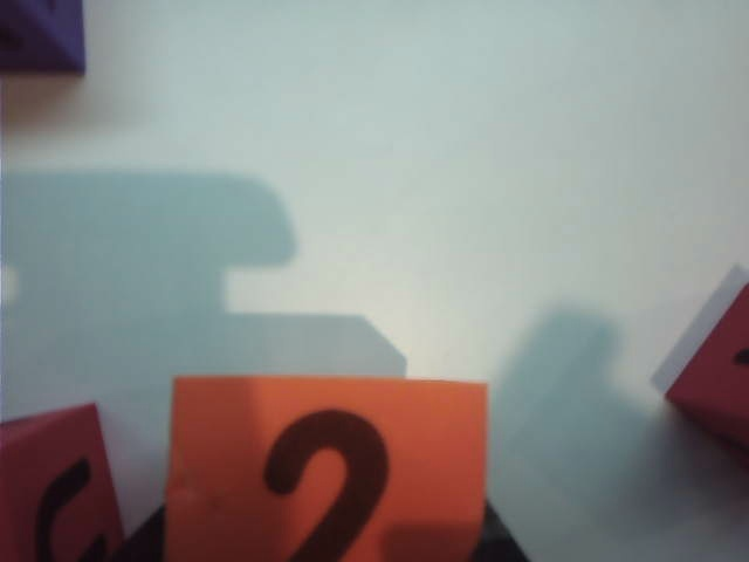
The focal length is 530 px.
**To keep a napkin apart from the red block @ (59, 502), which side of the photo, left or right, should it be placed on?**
Right

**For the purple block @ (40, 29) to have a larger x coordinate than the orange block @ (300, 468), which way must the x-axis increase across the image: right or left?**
Left

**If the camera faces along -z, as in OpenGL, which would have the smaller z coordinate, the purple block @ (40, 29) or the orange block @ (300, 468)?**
The purple block

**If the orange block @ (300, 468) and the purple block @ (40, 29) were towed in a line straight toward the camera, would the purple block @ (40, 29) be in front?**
No

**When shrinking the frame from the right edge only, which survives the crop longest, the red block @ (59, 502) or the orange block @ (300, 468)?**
The red block

